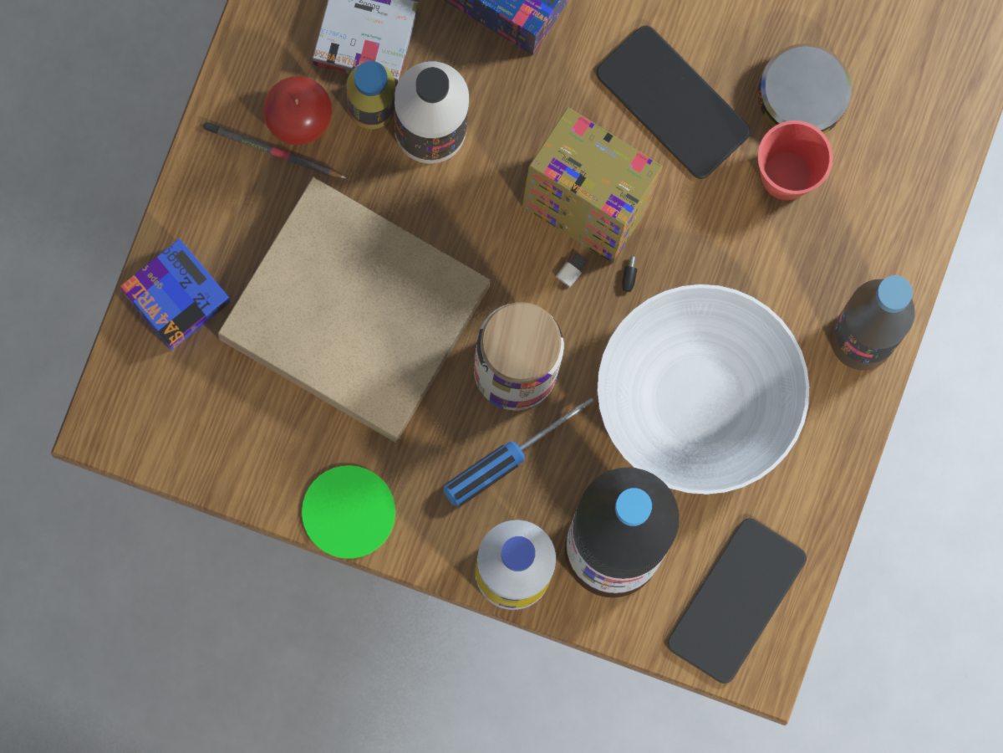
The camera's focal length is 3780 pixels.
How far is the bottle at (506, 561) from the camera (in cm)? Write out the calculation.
Actual size ≈ 6.8 cm
Edge pixels: (478, 552), (550, 576)
Apparent size = √((550 - 478)² + (576 - 552)²) = 76 px
Depth = focal length · actual size / apparent size = 3780 · 6.8 / 76 = 338.2 cm
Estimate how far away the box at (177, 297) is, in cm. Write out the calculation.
Actual size ≈ 7.5 cm
Edge pixels: (149, 263), (201, 326)
Apparent size = √((201 - 149)² + (326 - 263)²) = 82 px
Depth = focal length · actual size / apparent size = 3780 · 7.5 / 82 = 345.7 cm
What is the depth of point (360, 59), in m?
3.518
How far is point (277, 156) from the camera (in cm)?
352.3
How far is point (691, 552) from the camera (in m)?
3.479
